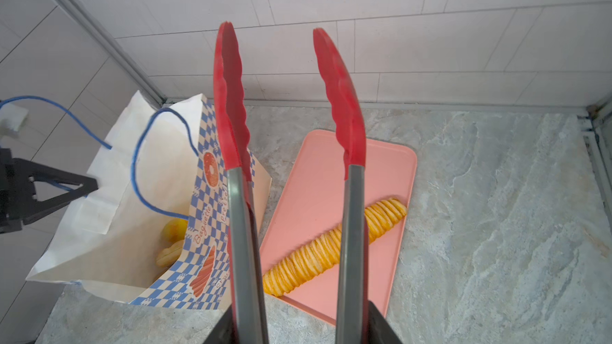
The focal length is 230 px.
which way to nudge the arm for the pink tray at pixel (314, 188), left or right right
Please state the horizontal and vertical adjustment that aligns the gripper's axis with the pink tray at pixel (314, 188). right: 2.5 centimeters, then down: 17.2 centimeters
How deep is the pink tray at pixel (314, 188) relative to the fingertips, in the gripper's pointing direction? around 40.9 centimeters
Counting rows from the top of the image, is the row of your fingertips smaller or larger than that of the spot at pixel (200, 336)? smaller
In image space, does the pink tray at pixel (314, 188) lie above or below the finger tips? above
